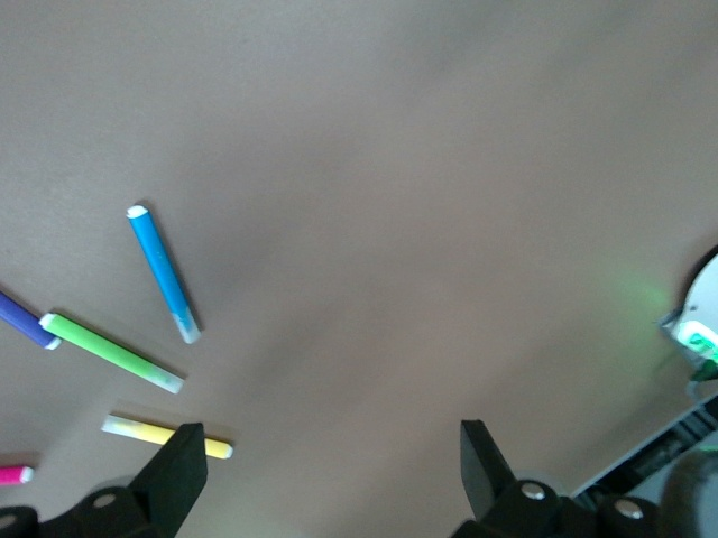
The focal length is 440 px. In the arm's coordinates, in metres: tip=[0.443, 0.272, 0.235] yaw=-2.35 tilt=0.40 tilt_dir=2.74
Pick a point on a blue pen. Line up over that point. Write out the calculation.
Blue pen: pixel (14, 313)
Going straight down, the gripper lands at: (302, 211)
Error right in the picture ~ -0.244 m
Error up in the picture ~ -0.066 m
Picture right, in the arm's axes = (cos(yaw), sin(yaw)) = (cos(-2.35), sin(-2.35)) = (-0.703, -0.711)
Picture up, in the arm's axes = (-sin(yaw), cos(yaw)) = (0.711, -0.703)
Move = error right * picture right + error up * picture up = -0.244 * (-0.703, -0.711) + (-0.066) * (0.711, -0.703) = (0.125, 0.220) m
Target = tip + move = (0.443, 0.272) + (0.125, 0.220) = (0.568, 0.492) m
Length of the move = sqrt(0.125**2 + 0.220**2) = 0.253 m
Lined up before the move (within 0.02 m)? 0.253 >= 0.02, so no
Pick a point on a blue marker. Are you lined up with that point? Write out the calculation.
Blue marker: pixel (138, 213)
Going straight down, the gripper lands at: (302, 211)
Error right in the picture ~ -0.127 m
Error up in the picture ~ 0.012 m
Picture right, in the arm's axes = (cos(yaw), sin(yaw)) = (cos(-2.35), sin(-2.35)) = (-0.703, -0.711)
Picture up, in the arm's axes = (-sin(yaw), cos(yaw)) = (0.711, -0.703)
Move = error right * picture right + error up * picture up = -0.127 * (-0.703, -0.711) + 0.012 * (0.711, -0.703) = (0.098, 0.082) m
Target = tip + move = (0.443, 0.272) + (0.098, 0.082) = (0.541, 0.354) m
Length of the move = sqrt(0.098**2 + 0.082**2) = 0.128 m
Lined up (within 0.02 m)? 0.128 >= 0.02, so no
